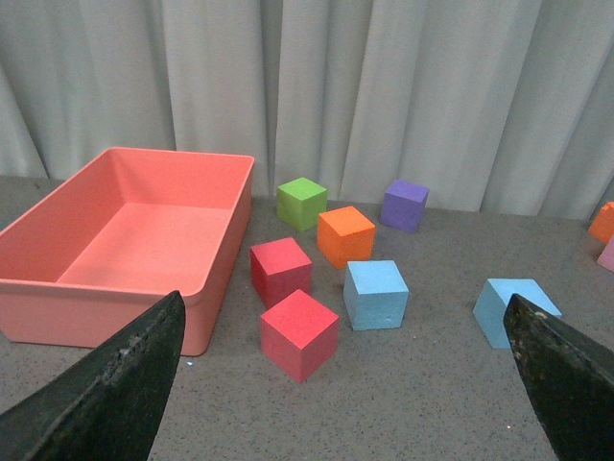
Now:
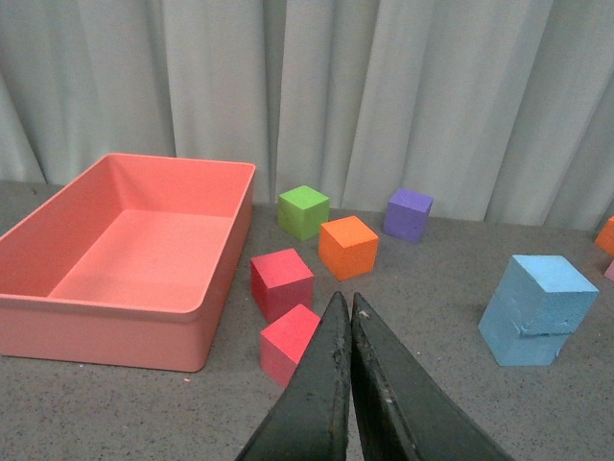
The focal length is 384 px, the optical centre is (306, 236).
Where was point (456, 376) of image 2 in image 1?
[450, 359]
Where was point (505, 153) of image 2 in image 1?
[499, 144]
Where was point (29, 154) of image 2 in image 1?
[31, 149]
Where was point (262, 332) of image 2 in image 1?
[262, 316]
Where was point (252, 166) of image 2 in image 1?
[251, 159]
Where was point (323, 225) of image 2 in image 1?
[321, 215]
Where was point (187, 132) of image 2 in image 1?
[187, 126]
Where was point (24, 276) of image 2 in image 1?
[30, 265]
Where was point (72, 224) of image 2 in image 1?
[75, 216]
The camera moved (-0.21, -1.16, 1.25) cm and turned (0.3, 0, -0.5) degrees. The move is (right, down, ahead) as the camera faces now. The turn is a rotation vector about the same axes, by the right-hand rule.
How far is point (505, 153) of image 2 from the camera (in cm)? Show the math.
Same point in image 1: (499, 144)
Lens distortion: small
Corrected for the turn = (499, 144) rotated by (-0.3, 0, 0.5) degrees = (500, 148)
Shift in x = 500 − 505 = -5 px, too small to triangulate
Depth by eye ≈ 65.8 cm
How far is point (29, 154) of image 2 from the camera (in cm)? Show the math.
Same point in image 1: (31, 149)
Lens distortion: small
Corrected for the turn = (31, 149) rotated by (-0.3, 0, 0.5) degrees = (32, 149)
Shift in y = 149 − 154 = -5 px, too small to triangulate
Depth by eye ≈ 70.0 cm
